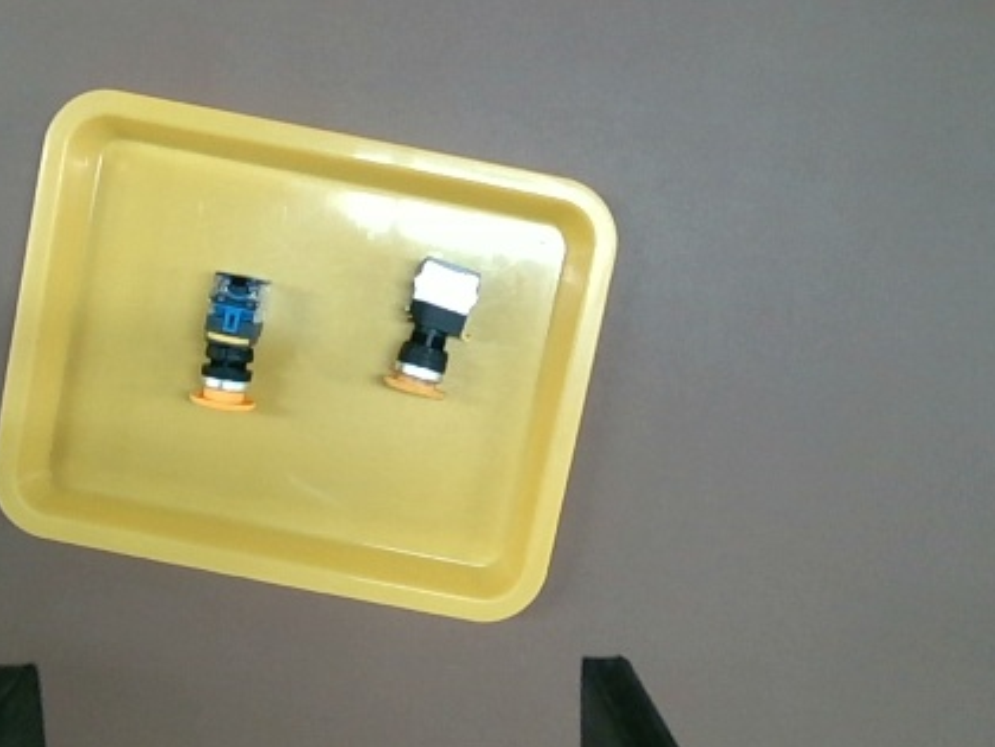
**distance camera the yellow tray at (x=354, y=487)
[m]**
0.562

**How far across, left or right, is the yellow tray from the jaws, in m?**
right 0.003

